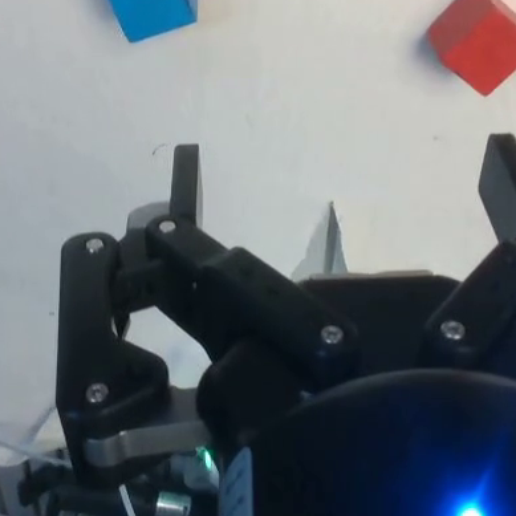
1. Is the red cube at pixel 482,36 under 3 cm wide?
No.
2. Without touching the camera, which way should the red cube at pixel 482,36 be moved sideways so that it's centred horizontally in the frame?
Left.
